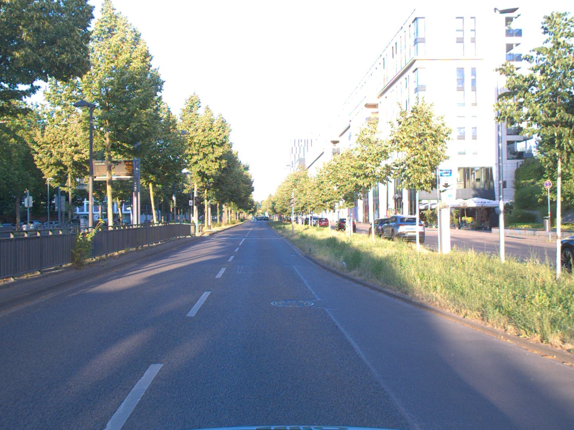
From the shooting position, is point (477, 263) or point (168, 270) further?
point (168, 270)

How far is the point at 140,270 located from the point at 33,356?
33.9ft

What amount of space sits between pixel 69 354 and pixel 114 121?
1511 centimetres

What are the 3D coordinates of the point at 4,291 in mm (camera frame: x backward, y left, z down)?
(-10403, 5140, 1323)

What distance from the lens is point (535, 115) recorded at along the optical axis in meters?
12.3

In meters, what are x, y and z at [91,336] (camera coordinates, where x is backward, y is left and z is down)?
(-7.36, 2.51, 1.48)

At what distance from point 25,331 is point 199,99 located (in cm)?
4447

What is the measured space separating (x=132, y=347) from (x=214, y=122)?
142ft

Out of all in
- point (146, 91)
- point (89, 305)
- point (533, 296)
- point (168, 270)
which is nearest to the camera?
point (533, 296)

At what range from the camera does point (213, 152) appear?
49.4m

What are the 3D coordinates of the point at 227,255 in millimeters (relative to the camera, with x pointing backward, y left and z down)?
(-24108, 2463, 1597)

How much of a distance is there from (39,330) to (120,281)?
602 centimetres

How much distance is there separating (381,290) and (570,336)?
5.59 metres

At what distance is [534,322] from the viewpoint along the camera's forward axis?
749 centimetres

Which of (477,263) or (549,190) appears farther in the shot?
(549,190)

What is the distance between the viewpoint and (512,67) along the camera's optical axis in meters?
12.4

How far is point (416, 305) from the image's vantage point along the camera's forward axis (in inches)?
404

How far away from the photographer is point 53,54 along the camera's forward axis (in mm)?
10731

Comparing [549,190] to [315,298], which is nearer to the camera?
[315,298]

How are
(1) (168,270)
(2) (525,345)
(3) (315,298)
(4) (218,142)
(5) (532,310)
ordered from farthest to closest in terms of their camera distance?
(4) (218,142), (1) (168,270), (3) (315,298), (5) (532,310), (2) (525,345)

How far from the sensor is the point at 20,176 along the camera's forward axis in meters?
64.3

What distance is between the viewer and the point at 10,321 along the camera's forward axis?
8.27m

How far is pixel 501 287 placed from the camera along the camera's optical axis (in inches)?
421
